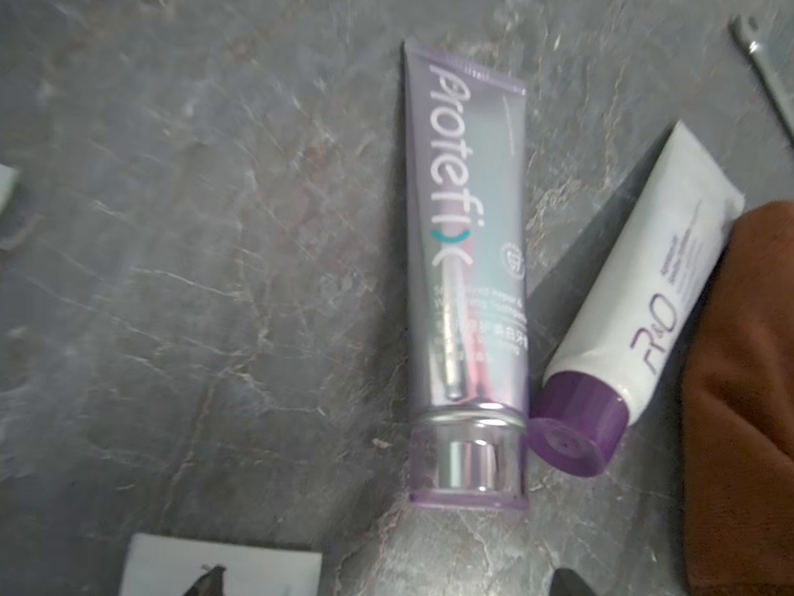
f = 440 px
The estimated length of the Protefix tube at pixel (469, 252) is 5.9 in.
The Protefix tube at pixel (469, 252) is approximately 1.5 in in width.
